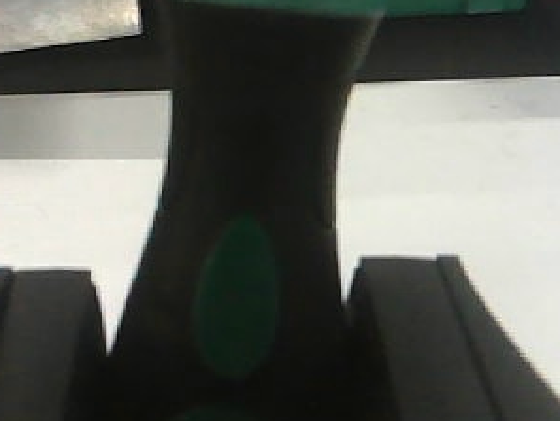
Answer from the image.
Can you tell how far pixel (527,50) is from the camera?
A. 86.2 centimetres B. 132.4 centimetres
A. 86.2 centimetres
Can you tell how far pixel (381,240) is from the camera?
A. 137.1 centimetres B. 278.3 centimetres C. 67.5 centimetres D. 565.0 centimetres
C. 67.5 centimetres
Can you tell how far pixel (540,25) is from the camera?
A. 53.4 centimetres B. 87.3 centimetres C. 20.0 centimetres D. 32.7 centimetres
B. 87.3 centimetres
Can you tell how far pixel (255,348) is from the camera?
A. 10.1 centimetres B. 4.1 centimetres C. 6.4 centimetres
A. 10.1 centimetres
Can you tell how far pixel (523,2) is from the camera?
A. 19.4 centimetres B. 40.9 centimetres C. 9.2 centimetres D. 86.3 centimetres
D. 86.3 centimetres
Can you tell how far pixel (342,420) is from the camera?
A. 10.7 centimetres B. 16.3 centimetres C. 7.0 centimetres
A. 10.7 centimetres
